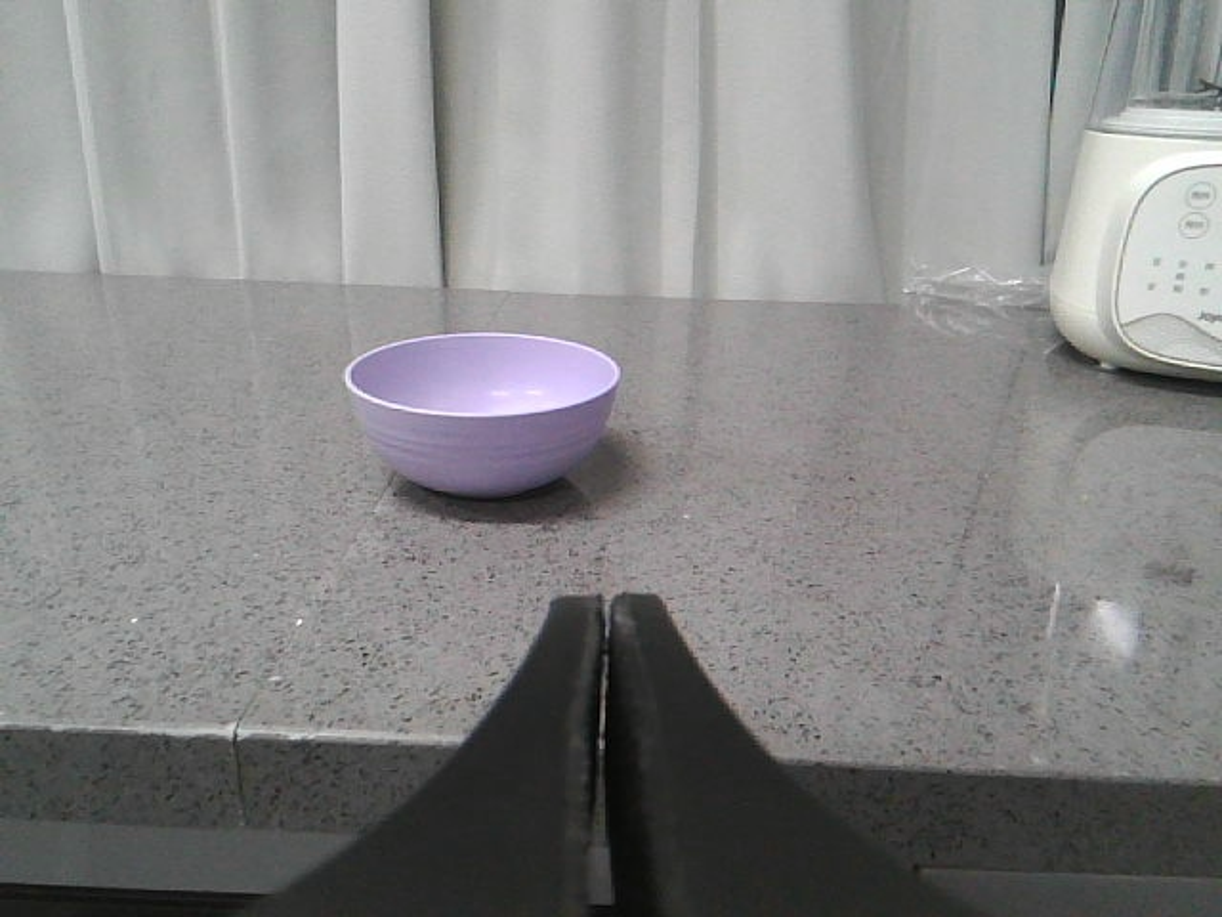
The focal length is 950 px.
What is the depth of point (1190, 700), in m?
0.329
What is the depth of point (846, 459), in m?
0.526
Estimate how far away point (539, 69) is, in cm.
84.9
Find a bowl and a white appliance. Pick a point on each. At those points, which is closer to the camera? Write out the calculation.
Bowl: pixel (548, 386), depth ≈ 51.7 cm
White appliance: pixel (1135, 287), depth ≈ 63.5 cm
Comparison: 51.7 < 63.5
Closer to the camera: bowl
